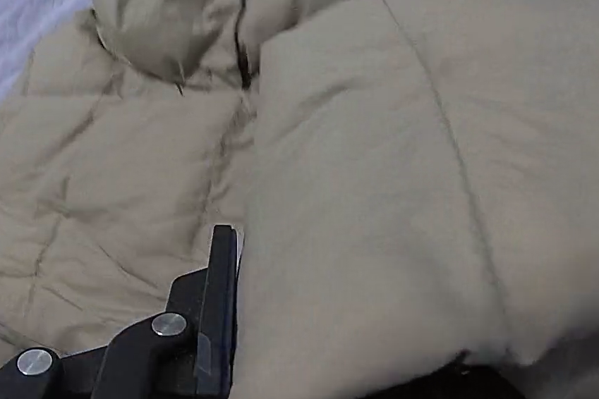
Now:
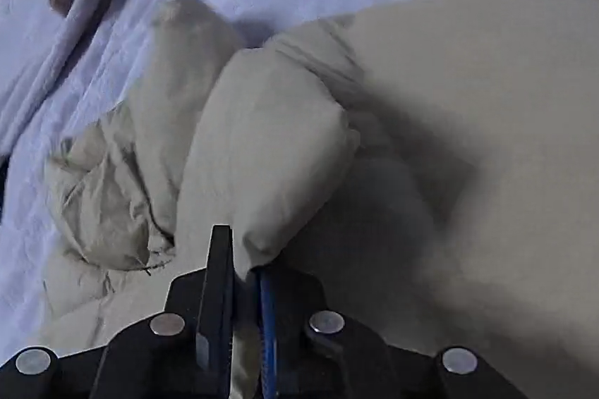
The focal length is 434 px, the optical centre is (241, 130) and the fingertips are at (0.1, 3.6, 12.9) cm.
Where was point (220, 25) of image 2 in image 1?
out of view
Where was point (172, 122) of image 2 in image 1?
out of view
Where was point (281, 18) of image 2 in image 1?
out of view
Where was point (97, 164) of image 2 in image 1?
out of view
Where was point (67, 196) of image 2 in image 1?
out of view
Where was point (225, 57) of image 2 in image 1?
out of view
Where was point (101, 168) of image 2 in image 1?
out of view
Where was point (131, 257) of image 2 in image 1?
[173, 62]
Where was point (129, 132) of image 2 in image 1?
out of view
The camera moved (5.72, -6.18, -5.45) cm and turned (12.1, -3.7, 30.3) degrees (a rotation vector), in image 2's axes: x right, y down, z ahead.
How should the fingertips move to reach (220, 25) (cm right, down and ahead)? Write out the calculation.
In image 1: out of view, so can't triangulate
Depth ≈ 26.0 cm
Right of the camera = (x - centre x) · depth / focal length = (220 - 241) · 26.0 / 434 = -1.3 cm
Down from the camera = (y - centre y) · depth / focal length = (25 - 130) · 26.0 / 434 = -6.3 cm
Offset = (right, down, depth) - fingertips = (-1.3, -6.3, 26.0) - (0.1, 3.6, 12.9) = (-1.4, -9.9, 13.1) cm
Would closing now pinch that exact spot? no
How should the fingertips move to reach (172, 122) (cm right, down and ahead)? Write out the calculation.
In image 1: out of view, so can't triangulate
Depth ≈ 25.6 cm
Right of the camera = (x - centre x) · depth / focal length = (172 - 241) · 25.6 / 434 = -4.1 cm
Down from the camera = (y - centre y) · depth / focal length = (122 - 130) · 25.6 / 434 = -0.5 cm
Offset = (right, down, depth) - fingertips = (-4.1, -0.5, 25.6) - (0.1, 3.6, 12.9) = (-4.2, -4.1, 12.7) cm
Would closing now pinch that exact spot? no
